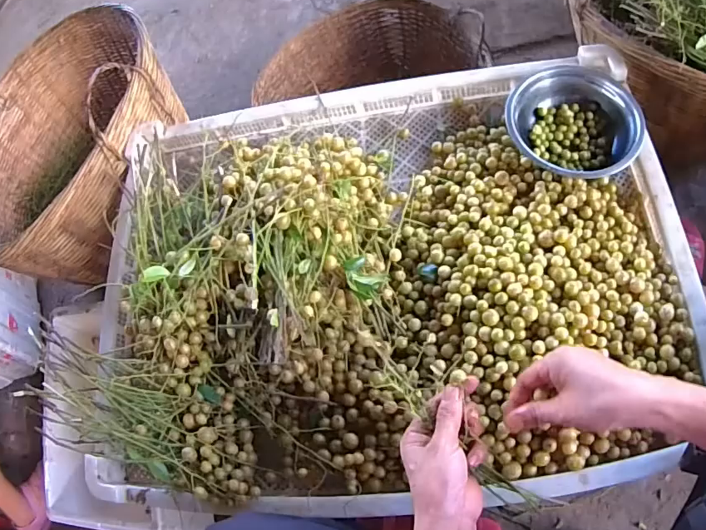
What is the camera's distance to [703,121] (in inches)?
24.66

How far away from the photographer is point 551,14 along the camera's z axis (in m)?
1.095

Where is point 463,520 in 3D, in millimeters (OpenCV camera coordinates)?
(78, 206, 366)

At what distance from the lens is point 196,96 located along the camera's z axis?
1.337m

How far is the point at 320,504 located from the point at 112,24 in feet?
3.499

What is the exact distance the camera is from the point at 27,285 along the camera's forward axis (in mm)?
1226

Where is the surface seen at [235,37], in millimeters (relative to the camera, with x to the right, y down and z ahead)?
(-384, -672, 1427)

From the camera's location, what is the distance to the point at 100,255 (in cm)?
90.8

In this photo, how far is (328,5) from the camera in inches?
53.95

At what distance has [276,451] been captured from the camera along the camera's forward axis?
0.589 metres

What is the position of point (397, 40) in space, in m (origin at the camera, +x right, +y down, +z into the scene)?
(0.093, -0.527, 1.124)

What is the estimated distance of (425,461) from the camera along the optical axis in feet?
1.291

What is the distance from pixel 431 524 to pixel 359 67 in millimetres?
1053

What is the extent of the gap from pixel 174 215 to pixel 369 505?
0.427m

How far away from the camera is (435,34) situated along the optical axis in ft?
3.401

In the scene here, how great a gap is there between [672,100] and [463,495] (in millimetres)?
634
